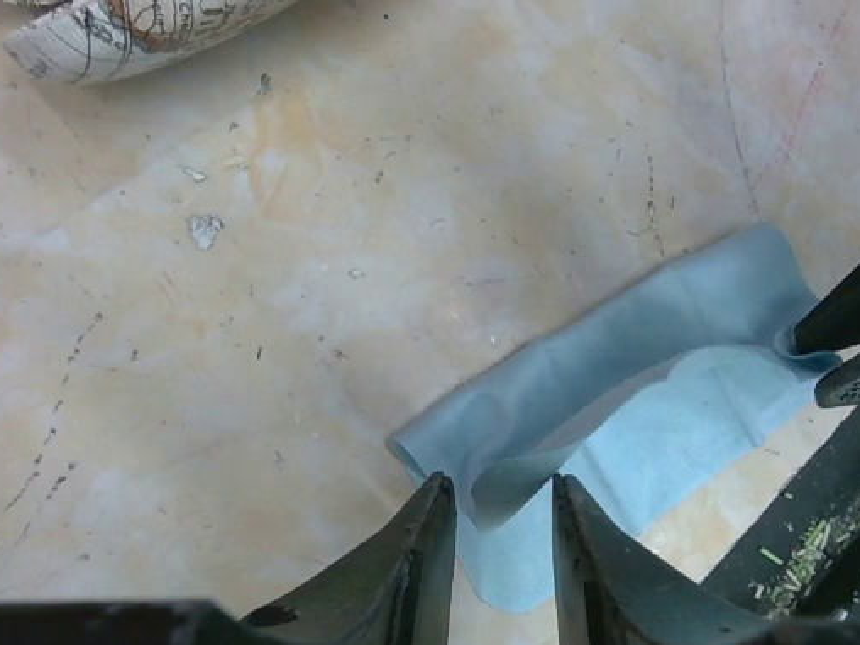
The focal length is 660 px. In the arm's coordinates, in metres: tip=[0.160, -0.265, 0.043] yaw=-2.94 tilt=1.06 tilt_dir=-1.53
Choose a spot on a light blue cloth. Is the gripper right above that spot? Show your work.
Light blue cloth: at (639, 398)
Going straight down, the gripper lands at: (485, 495)
Offset right in the image ≈ 0.050 m
Offset up in the image ≈ 0.030 m
Image right, in the arm's axes = (cos(yaw), sin(yaw)) = (cos(-2.94), sin(-2.94)) = (-0.980, -0.200)
Image up, in the arm's axes = (-sin(yaw), cos(yaw)) = (0.200, -0.980)
Move = offset right × image right + offset up × image up = 0.050 × (-0.980, -0.200) + 0.030 × (0.200, -0.980) = (-0.043, -0.039) m
Goal = tip + move = (0.160, -0.265) + (-0.043, -0.039) = (0.117, -0.304) m
Length of the move = √((-0.043)² + (-0.039)²) = 0.058 m
Lined up (within 0.02 m)? 0.058 ≥ 0.02, so no
